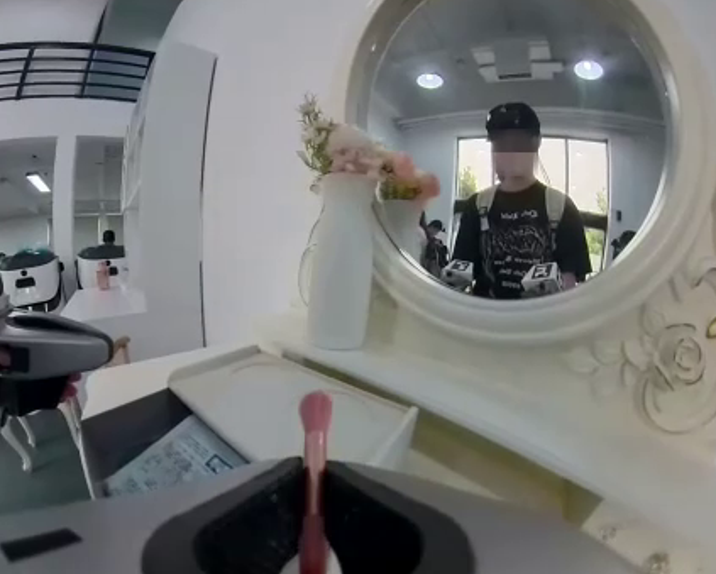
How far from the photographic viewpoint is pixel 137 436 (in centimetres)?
18.4

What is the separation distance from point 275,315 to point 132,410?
332 millimetres

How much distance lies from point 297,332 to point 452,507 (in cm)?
37.4

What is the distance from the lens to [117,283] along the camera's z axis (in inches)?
51.18

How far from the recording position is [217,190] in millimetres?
842

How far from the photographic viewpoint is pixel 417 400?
244 millimetres

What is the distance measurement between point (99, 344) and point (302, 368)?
22.0 centimetres

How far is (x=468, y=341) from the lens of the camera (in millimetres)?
319

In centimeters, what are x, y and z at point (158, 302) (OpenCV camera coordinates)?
(-78.6, 3.1, 83.8)

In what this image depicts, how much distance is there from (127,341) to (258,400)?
899 millimetres

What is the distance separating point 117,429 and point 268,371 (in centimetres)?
18.7

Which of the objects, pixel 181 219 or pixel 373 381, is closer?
pixel 373 381

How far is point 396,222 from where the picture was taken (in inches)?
17.81

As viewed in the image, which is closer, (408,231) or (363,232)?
(363,232)

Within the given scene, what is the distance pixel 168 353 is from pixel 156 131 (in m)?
0.897

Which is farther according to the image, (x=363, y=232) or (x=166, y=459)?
(x=363, y=232)

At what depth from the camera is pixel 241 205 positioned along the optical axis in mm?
714

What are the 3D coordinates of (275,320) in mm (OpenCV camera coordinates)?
(-158, 62, 466)

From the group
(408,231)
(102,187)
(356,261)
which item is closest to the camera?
(356,261)

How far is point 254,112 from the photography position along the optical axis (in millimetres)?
650

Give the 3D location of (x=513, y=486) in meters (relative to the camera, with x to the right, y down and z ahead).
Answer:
(0.188, 0.215, 0.218)

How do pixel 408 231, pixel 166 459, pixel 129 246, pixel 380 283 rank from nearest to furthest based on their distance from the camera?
pixel 166 459, pixel 380 283, pixel 408 231, pixel 129 246

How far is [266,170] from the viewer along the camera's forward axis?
1.996 feet
